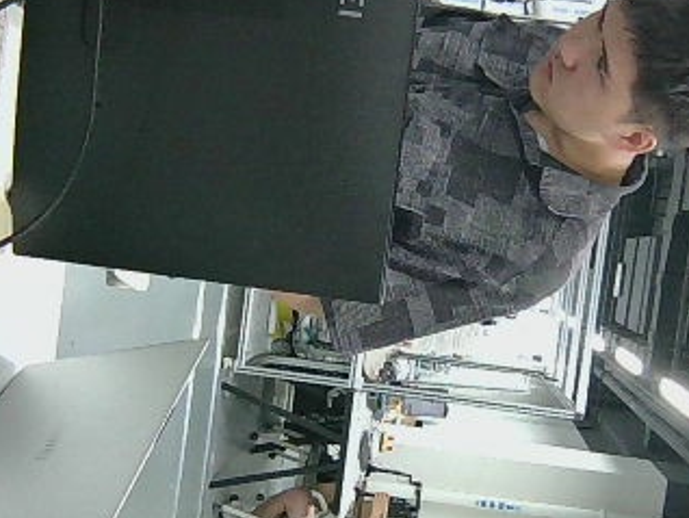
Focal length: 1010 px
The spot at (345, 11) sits 77.1 cm from the camera.
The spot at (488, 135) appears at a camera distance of 111.2 cm.
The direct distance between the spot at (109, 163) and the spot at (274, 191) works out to 13.6 cm.
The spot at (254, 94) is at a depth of 78.5 cm.
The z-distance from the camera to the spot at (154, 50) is 80.2 cm.
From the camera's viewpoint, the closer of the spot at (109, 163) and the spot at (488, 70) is the spot at (109, 163).
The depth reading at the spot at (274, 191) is 78.5 cm.
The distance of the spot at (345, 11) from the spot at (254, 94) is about 9.3 cm.
